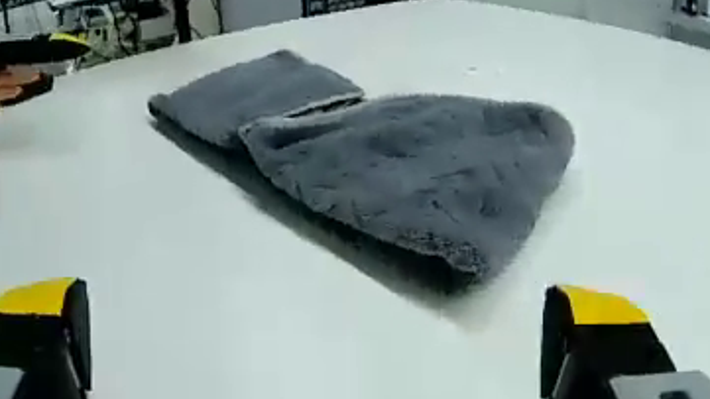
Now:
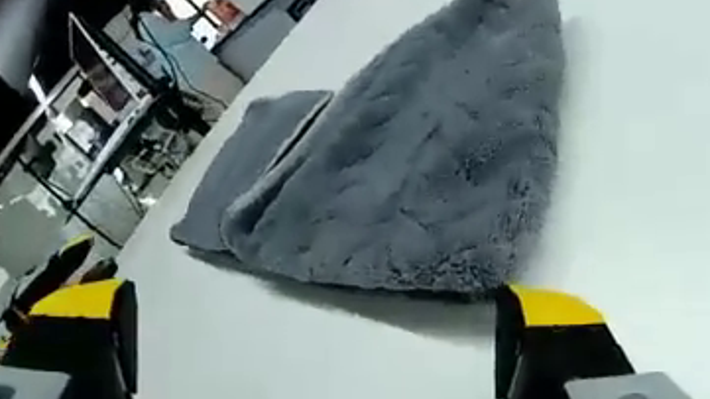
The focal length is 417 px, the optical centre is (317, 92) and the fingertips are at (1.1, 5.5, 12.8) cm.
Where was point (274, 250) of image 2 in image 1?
[299, 174]
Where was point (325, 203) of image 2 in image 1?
[355, 166]
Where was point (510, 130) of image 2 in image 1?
[519, 203]
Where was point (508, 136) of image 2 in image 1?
[516, 205]
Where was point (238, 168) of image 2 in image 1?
[264, 93]
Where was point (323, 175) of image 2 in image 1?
[360, 148]
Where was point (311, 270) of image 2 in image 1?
[334, 205]
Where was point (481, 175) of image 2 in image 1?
[491, 215]
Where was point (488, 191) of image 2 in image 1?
[491, 225]
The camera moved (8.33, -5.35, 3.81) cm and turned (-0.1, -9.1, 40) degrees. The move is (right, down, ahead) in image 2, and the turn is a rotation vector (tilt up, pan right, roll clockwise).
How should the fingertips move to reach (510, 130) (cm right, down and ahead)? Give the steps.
Same point in image 1: (519, 203)
Lens distortion: too large to triangulate
Depth ≈ 14.7 cm
Right of the camera ≈ 7.4 cm
Down from the camera ≈ 1.5 cm
Offset = (right, down, depth) - fingertips = (7.4, 1.5, 14.7) - (1.1, 5.5, 12.8) = (6.3, -4.0, 1.9) cm
Between the fingers? no
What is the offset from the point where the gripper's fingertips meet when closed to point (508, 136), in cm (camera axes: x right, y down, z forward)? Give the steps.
Same point in image 1: (516, 205)
Lens distortion: too large to triangulate
Depth ≈ 14.6 cm
Right of the camera ≈ 7.3 cm
Down from the camera ≈ 1.7 cm
Offset = (right, down, depth) - fingertips = (7.3, 1.7, 14.6) - (1.1, 5.5, 12.8) = (6.2, -3.8, 1.8) cm
Between the fingers? no
